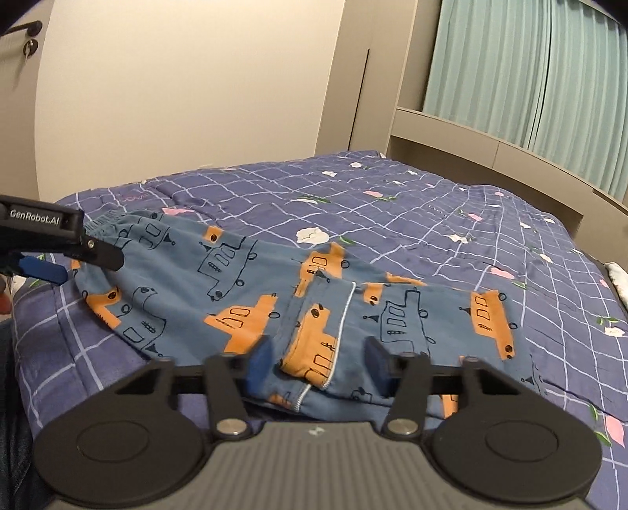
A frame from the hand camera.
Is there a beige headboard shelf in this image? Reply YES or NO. YES
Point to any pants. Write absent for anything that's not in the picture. 220,275
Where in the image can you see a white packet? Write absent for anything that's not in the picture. absent
